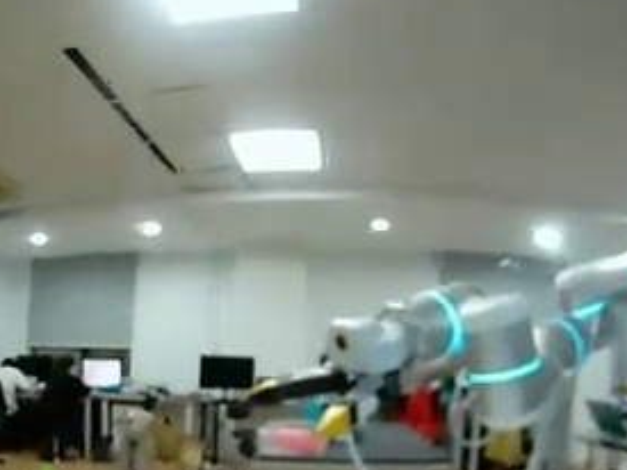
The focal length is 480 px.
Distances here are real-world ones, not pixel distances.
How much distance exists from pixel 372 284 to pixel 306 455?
356.1cm

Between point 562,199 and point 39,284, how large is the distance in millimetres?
5482

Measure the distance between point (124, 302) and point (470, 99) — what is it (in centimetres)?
392.5

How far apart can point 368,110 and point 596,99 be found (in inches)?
57.11

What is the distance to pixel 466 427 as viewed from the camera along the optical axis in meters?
4.706

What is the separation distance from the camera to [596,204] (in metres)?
4.034

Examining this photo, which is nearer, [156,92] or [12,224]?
[156,92]

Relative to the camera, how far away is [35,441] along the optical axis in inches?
164.08

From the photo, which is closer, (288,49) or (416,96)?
(288,49)

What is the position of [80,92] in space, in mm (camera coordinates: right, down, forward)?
(-1334, -927, 2588)

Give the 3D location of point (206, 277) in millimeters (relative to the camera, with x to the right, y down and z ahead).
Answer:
(-1121, 429, 4991)

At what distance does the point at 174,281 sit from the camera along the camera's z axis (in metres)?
4.955

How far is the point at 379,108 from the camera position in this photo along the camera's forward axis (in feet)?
9.798

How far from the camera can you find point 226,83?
2.692m

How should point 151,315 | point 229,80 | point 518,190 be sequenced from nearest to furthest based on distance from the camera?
1. point 229,80
2. point 518,190
3. point 151,315

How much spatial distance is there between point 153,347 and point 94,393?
789mm

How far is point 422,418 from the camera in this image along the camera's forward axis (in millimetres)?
4162

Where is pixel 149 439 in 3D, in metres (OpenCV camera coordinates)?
(-1.266, 1.540, 3.322)

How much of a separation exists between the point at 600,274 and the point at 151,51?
2301mm

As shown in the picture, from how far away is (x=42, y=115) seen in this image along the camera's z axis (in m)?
2.736

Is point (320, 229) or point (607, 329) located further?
point (320, 229)

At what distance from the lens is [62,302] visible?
4.817m

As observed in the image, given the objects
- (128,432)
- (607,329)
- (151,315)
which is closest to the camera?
(607,329)
